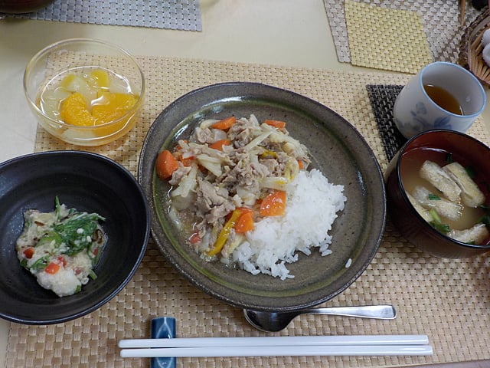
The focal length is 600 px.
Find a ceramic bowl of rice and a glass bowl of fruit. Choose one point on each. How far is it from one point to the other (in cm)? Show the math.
Ceramic bowl of rice: pixel (269, 241), depth ≈ 47.0 cm
Glass bowl of fruit: pixel (85, 90), depth ≈ 51.4 cm
Offset in the image plane ≈ 20.0 cm
Depth offset = 51.4 − 47.0 = 4.4 cm
Distance = √(offset in the image plane² + depth offset²) = √(20.0² + 4.4²) = 20.5 cm
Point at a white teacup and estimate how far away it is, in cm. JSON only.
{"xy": [433, 113], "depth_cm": 53.4}
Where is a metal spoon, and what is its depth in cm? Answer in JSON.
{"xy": [288, 317], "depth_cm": 44.7}
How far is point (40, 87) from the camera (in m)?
0.521
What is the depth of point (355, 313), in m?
0.465
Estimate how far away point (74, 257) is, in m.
0.426
